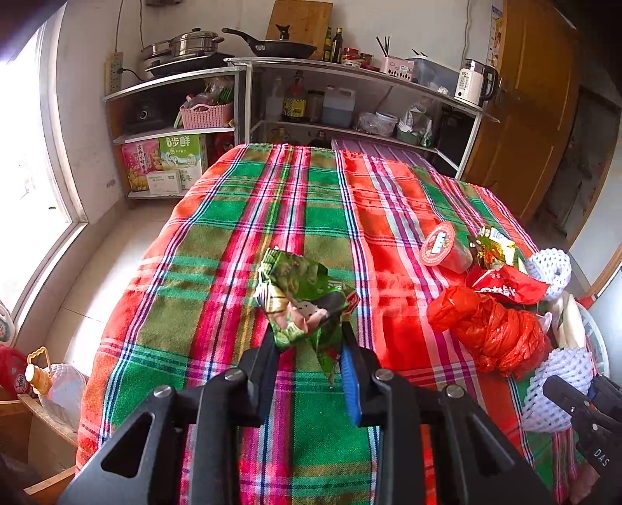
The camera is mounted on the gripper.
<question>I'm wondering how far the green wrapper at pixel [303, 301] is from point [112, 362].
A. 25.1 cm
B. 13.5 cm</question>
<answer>B</answer>
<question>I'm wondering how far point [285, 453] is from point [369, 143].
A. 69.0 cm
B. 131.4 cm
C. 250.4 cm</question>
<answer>B</answer>
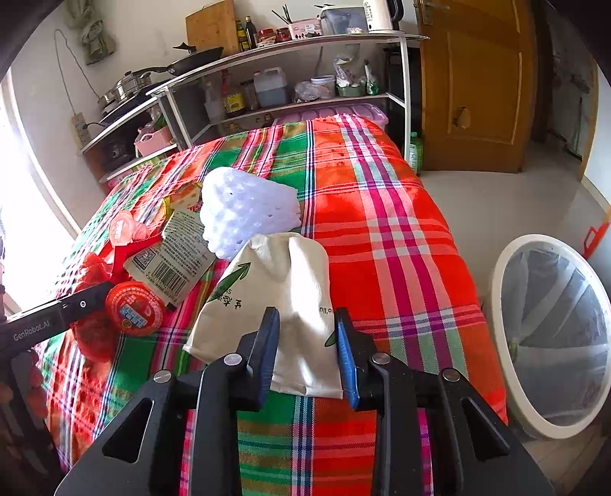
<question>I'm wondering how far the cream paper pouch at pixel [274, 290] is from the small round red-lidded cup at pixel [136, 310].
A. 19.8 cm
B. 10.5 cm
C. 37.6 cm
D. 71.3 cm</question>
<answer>B</answer>
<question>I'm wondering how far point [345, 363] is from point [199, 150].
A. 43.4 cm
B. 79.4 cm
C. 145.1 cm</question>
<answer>A</answer>
